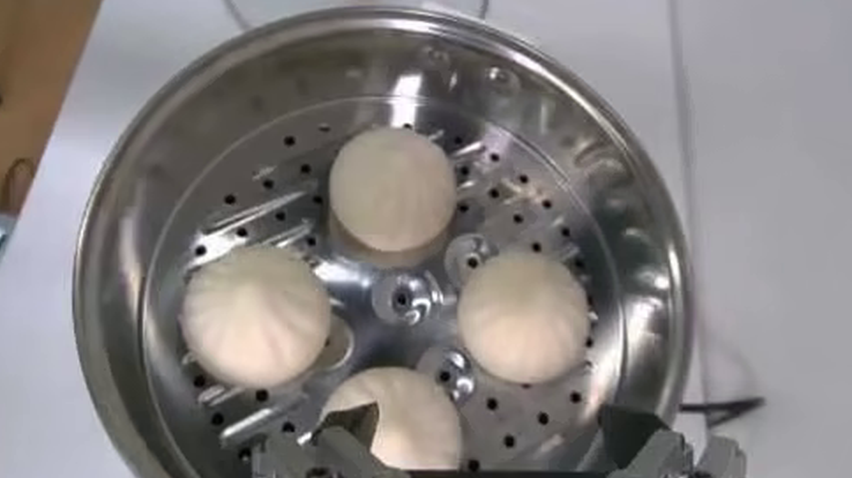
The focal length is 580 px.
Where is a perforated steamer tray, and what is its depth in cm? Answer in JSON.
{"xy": [212, 186], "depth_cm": 34.9}
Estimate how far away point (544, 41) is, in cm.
63.8
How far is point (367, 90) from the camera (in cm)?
38.2
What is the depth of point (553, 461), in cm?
33.0
